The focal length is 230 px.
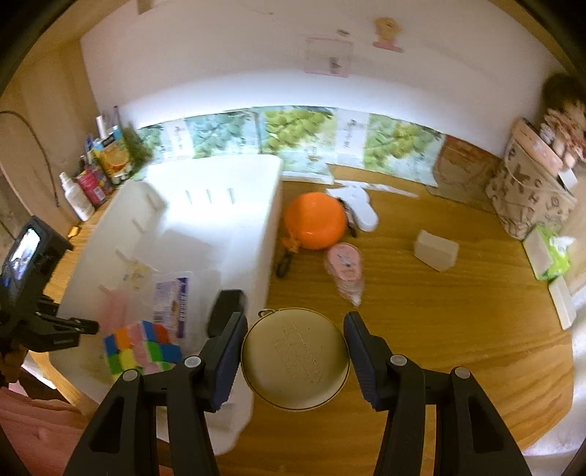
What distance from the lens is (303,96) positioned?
33.1cm

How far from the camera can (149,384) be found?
6.1 centimetres

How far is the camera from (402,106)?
1.009ft

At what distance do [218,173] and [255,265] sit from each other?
0.189m

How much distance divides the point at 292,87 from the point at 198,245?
1.036 ft

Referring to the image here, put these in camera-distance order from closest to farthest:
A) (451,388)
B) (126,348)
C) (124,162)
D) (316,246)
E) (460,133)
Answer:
(451,388) < (126,348) < (316,246) < (460,133) < (124,162)

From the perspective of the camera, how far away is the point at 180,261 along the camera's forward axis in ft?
0.937

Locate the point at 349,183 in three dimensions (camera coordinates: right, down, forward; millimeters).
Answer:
(94, -132, 377)

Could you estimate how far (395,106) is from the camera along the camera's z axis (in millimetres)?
312

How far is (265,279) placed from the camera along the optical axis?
23.9cm

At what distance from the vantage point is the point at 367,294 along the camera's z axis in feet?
0.850

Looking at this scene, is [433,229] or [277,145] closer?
[433,229]

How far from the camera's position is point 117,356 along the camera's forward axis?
0.429 feet

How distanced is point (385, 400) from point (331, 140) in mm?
444

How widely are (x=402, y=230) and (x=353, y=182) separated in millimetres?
129

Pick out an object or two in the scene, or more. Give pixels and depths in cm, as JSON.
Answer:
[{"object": "round tin", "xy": [295, 362], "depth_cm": 9.3}]

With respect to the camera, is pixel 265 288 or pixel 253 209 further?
pixel 253 209

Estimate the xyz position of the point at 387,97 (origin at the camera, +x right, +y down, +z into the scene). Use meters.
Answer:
(0.162, -0.286, 0.302)
